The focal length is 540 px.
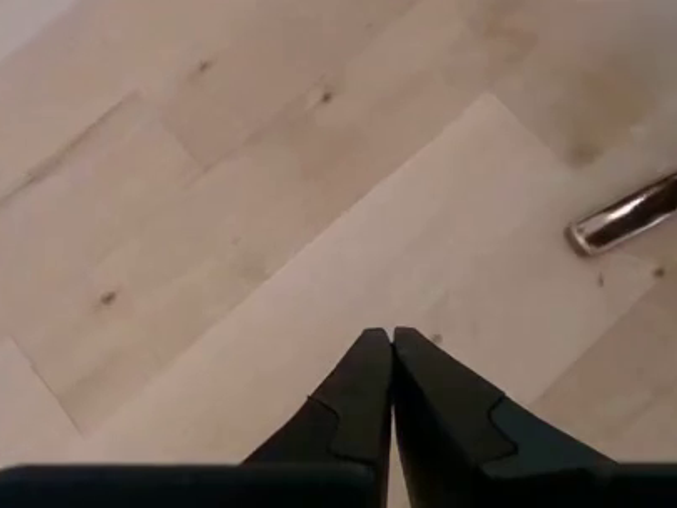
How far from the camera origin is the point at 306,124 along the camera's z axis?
210mm

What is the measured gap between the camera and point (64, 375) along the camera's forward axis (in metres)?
0.19

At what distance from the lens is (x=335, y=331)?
0.19 metres

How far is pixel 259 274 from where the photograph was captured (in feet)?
0.65

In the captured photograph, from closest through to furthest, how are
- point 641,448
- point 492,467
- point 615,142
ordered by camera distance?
point 492,467, point 641,448, point 615,142

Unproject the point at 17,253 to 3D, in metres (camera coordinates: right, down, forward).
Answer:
(-0.121, 0.000, 0.202)

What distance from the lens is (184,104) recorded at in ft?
0.70

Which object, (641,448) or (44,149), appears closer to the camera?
(641,448)

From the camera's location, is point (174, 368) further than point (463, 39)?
No

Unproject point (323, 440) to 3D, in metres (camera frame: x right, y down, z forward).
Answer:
(-0.002, 0.022, 0.062)

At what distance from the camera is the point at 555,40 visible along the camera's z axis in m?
0.21

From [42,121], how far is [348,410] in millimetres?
202

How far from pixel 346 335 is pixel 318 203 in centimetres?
5.0

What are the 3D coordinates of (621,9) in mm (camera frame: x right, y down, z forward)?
(114, -98, 217)

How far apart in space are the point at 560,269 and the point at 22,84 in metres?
0.22

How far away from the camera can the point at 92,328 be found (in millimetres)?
194

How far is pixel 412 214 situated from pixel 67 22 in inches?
6.47

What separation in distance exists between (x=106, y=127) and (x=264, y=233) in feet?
0.26

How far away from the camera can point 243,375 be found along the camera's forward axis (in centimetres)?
18.8

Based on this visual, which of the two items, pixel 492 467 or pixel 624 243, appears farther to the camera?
pixel 624 243

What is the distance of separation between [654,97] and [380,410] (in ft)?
0.65

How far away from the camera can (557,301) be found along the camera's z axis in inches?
7.48

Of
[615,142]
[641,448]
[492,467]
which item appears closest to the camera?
[492,467]
